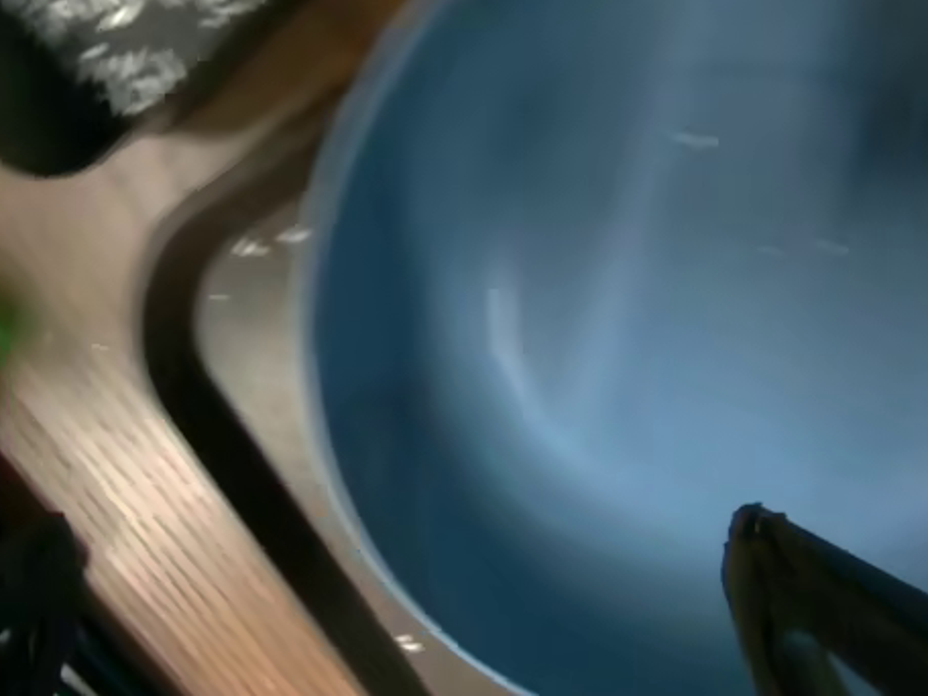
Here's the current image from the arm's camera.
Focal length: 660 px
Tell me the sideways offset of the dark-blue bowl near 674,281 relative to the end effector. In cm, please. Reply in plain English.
The lateral move that lines the hand up with the dark-blue bowl near 674,281 is 7.4 cm right.
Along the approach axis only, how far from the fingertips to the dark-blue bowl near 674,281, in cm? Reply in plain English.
The approach depth from the fingertips to the dark-blue bowl near 674,281 is about 8.9 cm.
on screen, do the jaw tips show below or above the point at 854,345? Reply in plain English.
The jaw tips appear below the point at 854,345 in the shot.
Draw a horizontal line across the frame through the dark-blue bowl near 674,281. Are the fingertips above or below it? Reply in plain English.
In the frame, the fingertips are below the dark-blue bowl near 674,281.
